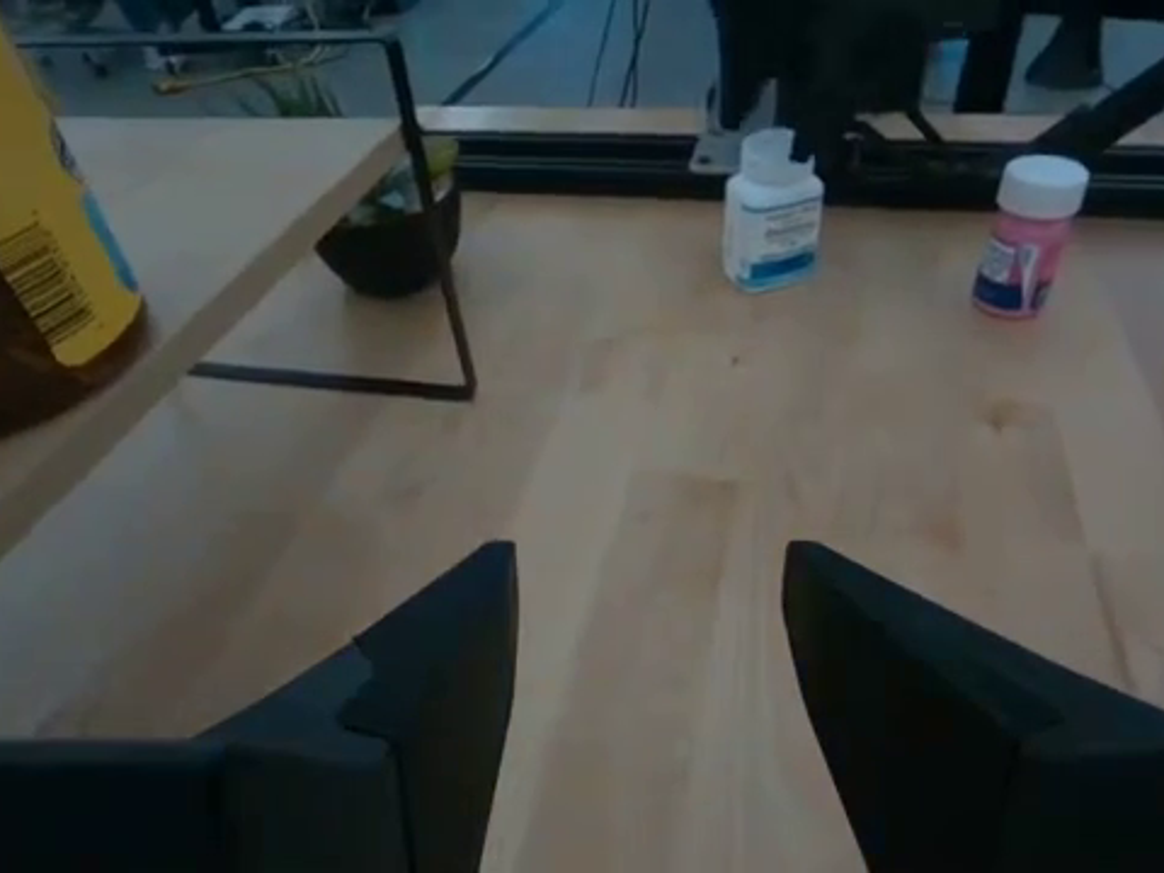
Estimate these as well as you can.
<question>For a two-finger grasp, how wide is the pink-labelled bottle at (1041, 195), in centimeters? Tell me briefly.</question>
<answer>The true width of the pink-labelled bottle at (1041, 195) is 3.5 centimeters.</answer>
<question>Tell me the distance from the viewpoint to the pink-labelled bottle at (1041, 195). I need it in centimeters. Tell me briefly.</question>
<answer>From the viewpoint of this photo, the pink-labelled bottle at (1041, 195) is 38.6 centimeters away.</answer>
